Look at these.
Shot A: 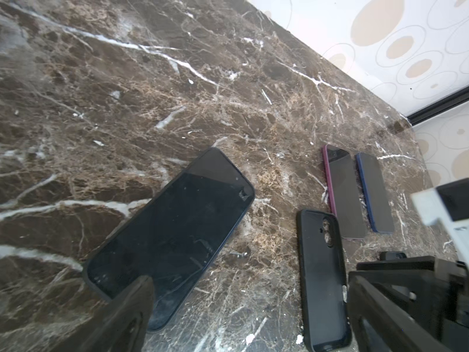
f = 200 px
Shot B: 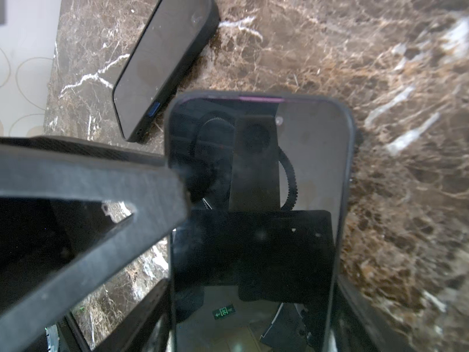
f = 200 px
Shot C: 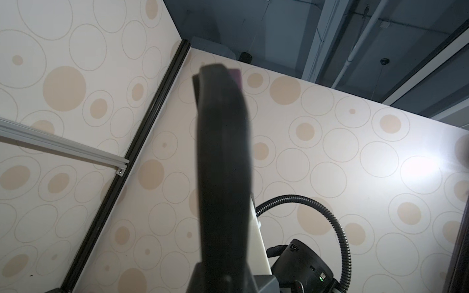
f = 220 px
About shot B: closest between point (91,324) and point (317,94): point (317,94)
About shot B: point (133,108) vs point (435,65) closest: point (435,65)
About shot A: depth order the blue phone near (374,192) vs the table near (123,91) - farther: blue phone
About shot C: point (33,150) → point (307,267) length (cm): 61.8
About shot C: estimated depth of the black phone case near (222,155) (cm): 4.3
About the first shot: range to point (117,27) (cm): 21.9
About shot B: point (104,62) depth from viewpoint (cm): 27.7
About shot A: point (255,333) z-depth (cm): 18.7
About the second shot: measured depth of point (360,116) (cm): 9.5
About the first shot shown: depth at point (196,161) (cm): 20.3
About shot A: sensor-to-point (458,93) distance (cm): 56.3
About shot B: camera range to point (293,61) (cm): 11.8
